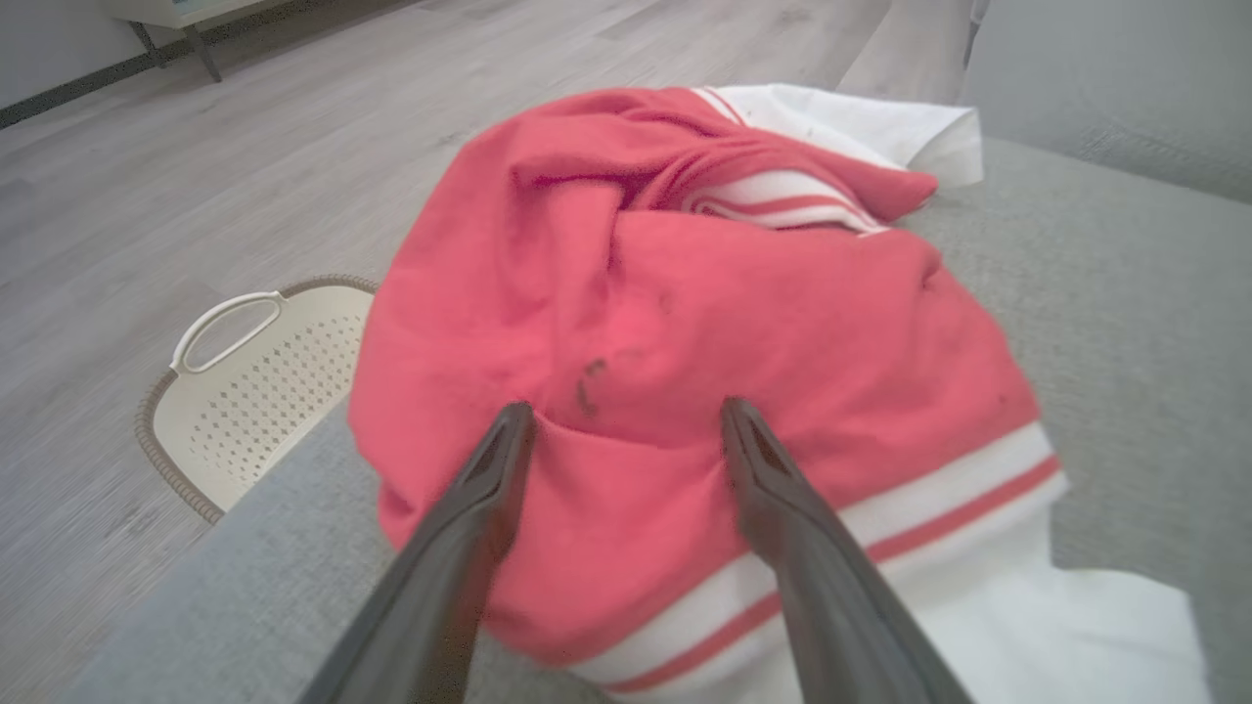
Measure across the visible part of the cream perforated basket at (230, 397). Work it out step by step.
True size: about 23.4 cm
Opposite edges: (157, 468), (354, 278)
Size in the image = sqrt((354 - 157)^2 + (468 - 278)^2) = 274 px
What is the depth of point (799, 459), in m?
0.09
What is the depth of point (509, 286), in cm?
12.1
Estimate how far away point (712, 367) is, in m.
0.10
